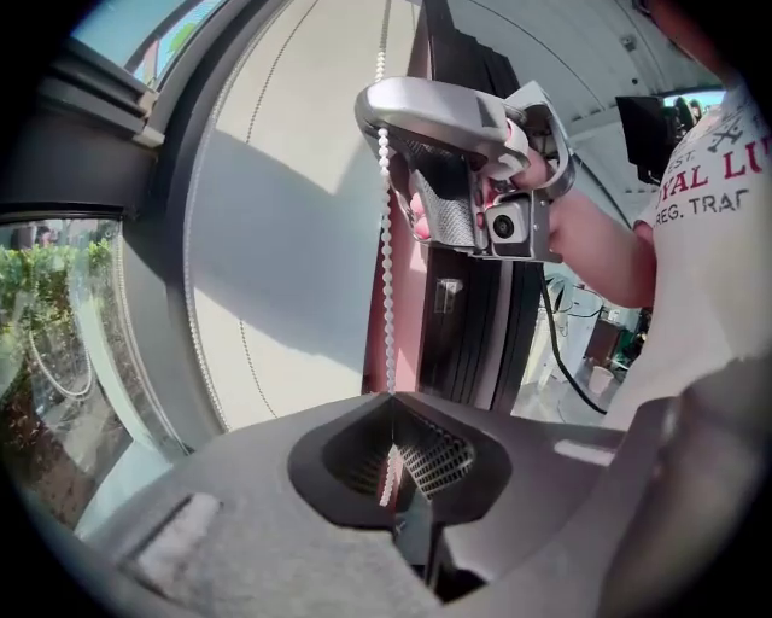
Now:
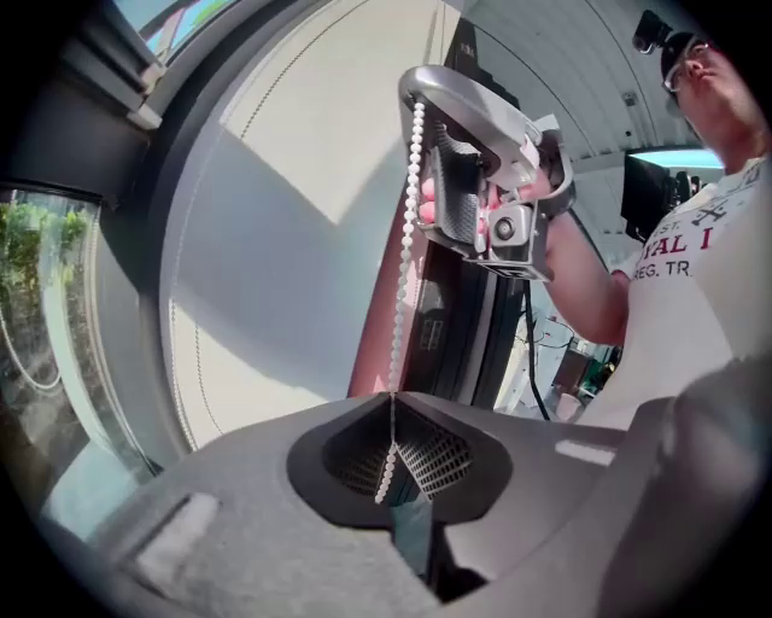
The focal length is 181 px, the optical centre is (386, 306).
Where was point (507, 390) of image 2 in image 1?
[537, 364]
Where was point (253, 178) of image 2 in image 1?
[256, 164]
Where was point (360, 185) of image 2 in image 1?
[353, 155]
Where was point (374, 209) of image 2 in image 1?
[370, 175]
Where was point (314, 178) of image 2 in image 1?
[310, 155]
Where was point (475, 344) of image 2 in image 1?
[497, 313]
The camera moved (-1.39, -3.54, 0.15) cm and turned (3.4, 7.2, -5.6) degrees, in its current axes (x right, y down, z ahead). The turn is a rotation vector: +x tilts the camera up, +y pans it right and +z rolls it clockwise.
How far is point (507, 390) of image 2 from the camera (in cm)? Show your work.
Match in image 1: (537, 364)
Lens distortion: too large to triangulate
Depth ≈ 133.3 cm
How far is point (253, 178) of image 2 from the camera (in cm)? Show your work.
Match in image 1: (256, 164)
Lens distortion: too large to triangulate
Depth ≈ 13.8 cm
